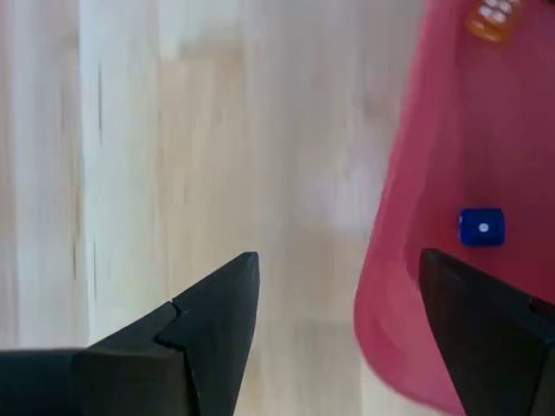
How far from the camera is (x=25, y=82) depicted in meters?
0.21

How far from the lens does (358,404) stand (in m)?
0.15

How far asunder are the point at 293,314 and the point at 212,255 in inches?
1.76

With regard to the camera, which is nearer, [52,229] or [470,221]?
[470,221]

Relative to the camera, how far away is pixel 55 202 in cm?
20.4

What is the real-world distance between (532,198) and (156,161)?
0.16 m

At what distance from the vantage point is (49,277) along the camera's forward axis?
205mm

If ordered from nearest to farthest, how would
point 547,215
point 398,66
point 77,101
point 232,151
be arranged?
point 547,215, point 398,66, point 232,151, point 77,101

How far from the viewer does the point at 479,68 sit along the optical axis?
0.14 m

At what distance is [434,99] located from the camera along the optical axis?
0.470ft

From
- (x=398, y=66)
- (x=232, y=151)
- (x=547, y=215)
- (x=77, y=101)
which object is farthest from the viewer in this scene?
(x=77, y=101)

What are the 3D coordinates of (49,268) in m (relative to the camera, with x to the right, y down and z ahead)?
(-0.115, 0.031, 0.205)

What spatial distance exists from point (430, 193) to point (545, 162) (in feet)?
0.13

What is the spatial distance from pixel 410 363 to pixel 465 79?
0.11 metres

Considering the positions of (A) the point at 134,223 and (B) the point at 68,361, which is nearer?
(B) the point at 68,361

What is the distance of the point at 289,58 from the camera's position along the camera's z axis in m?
0.16

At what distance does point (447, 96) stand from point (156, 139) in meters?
0.13

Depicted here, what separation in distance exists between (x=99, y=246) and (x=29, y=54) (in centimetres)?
10.9

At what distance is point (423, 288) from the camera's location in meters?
0.10

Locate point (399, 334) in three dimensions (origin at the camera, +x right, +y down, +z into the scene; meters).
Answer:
(0.048, 0.050, 0.147)

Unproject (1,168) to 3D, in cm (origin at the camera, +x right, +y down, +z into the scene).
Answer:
(-14.7, -2.1, 21.7)

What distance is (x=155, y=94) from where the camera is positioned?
0.19 m

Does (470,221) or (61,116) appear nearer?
(470,221)
